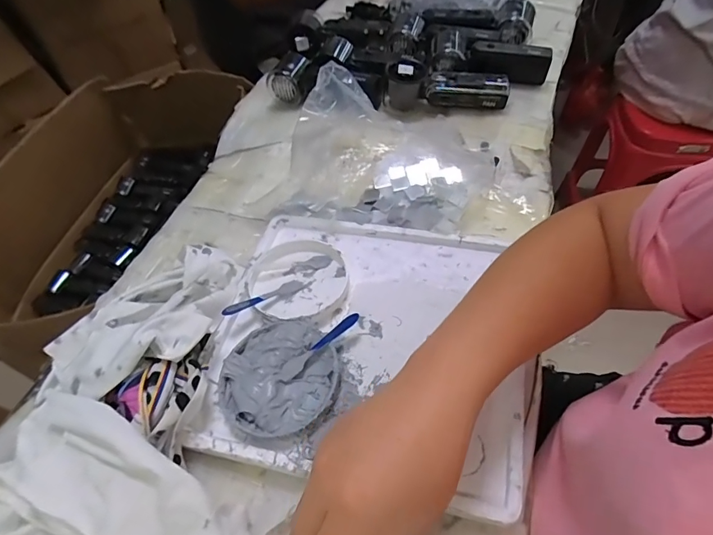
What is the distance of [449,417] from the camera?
23.0cm

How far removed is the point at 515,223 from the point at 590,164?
103.8cm

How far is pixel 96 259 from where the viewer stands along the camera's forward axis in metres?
0.939

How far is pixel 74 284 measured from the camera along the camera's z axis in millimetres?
895

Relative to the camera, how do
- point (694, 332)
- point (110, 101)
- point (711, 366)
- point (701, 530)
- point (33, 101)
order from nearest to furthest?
1. point (701, 530)
2. point (711, 366)
3. point (694, 332)
4. point (110, 101)
5. point (33, 101)

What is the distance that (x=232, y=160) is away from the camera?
597 millimetres

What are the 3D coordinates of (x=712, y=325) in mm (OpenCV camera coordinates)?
(198, 32, 235)

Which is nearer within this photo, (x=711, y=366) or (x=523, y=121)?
(x=711, y=366)

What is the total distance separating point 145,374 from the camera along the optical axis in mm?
343

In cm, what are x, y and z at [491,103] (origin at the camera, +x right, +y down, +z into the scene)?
(18.1, -21.9, 56.7)

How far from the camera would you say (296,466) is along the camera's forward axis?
31.9 cm

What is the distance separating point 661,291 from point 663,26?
0.848 metres

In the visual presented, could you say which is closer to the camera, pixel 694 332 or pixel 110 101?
pixel 694 332

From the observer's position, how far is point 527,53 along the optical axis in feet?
1.866

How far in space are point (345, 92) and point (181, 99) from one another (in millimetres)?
636

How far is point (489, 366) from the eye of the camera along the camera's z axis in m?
0.259

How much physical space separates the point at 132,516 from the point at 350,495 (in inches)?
7.08

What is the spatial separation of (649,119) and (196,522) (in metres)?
1.118

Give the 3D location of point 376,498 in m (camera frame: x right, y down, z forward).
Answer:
(0.009, 0.106, 0.198)

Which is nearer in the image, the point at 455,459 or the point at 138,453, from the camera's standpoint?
the point at 455,459

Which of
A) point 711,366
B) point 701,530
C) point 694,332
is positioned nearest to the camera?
point 701,530

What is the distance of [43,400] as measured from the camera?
34.6cm

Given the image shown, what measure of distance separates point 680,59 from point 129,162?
1.222 meters
